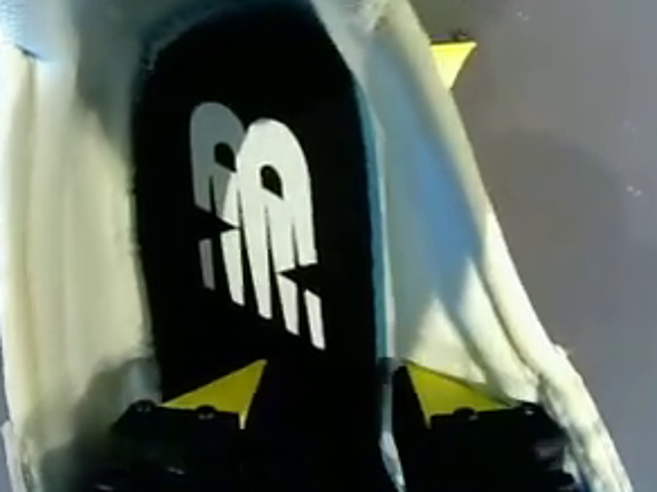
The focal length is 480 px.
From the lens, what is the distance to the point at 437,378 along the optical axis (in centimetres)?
9.9

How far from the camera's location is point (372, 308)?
107 mm

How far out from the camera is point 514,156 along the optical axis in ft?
0.517

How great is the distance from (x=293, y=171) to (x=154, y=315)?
0.157 feet

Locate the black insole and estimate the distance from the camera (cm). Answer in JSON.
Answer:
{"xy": [257, 223], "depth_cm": 10.5}

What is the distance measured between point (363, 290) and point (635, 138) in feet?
0.473

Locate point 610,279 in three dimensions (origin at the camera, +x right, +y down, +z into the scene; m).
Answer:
(0.116, 0.017, 0.171)

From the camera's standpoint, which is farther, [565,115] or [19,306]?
[565,115]

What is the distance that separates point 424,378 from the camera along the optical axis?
0.325 ft

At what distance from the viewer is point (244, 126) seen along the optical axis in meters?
0.101

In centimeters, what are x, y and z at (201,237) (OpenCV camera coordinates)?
(-2.9, -0.2, 10.5)

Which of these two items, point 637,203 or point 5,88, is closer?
point 5,88

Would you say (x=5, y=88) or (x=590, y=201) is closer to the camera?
(x=5, y=88)

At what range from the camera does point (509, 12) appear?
5.92 inches

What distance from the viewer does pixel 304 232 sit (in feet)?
0.343

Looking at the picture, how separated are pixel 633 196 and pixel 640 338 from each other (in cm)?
6.5

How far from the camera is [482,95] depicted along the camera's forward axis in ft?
0.502
